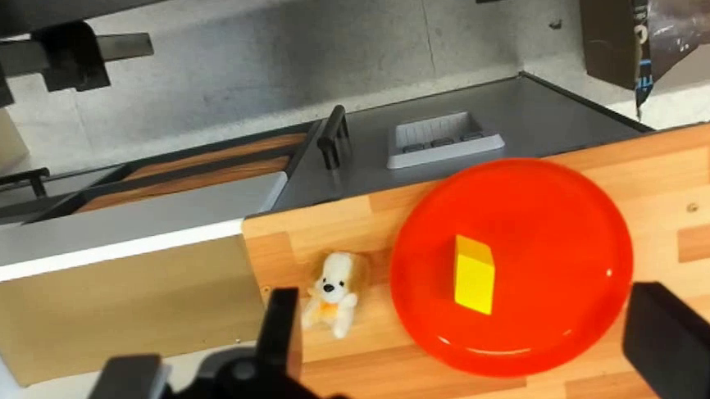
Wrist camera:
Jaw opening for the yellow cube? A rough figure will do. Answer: approximately 1 inch
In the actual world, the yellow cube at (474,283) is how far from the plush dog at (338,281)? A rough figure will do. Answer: approximately 4 inches
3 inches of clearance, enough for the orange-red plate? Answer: no
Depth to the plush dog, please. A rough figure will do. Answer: approximately 18 inches
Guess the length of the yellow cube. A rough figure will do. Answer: approximately 2 inches
